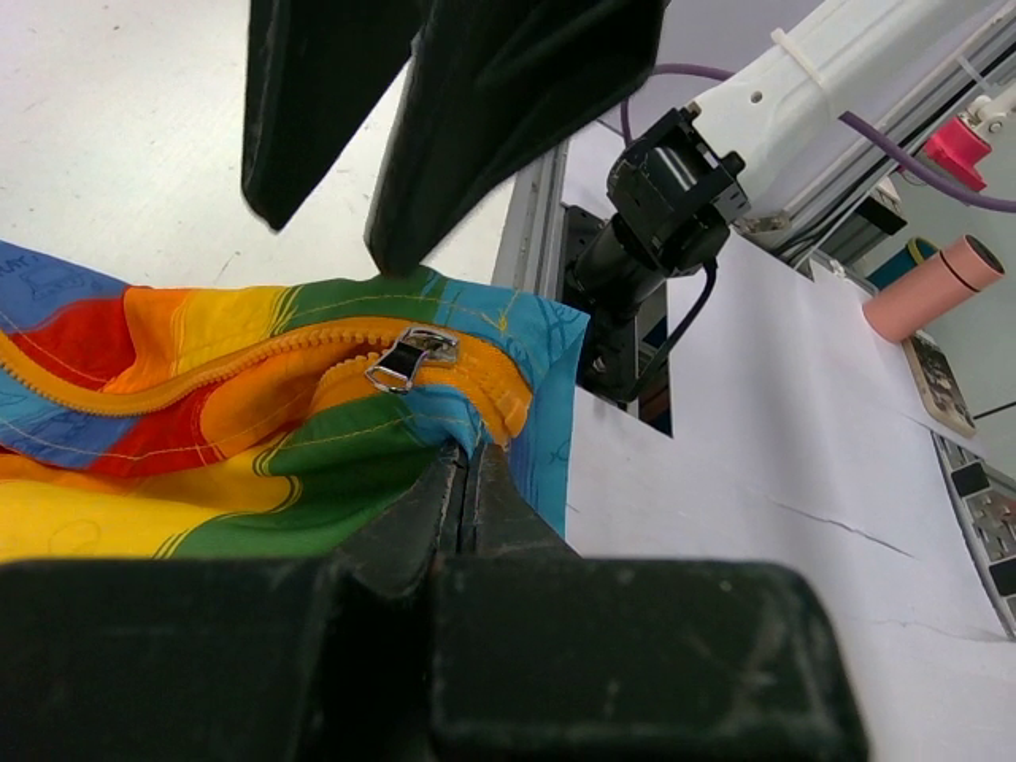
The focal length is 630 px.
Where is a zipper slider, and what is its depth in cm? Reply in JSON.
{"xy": [408, 353], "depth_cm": 14.2}
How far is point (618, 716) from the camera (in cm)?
3.0
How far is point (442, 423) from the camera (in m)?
0.137
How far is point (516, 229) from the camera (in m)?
0.517
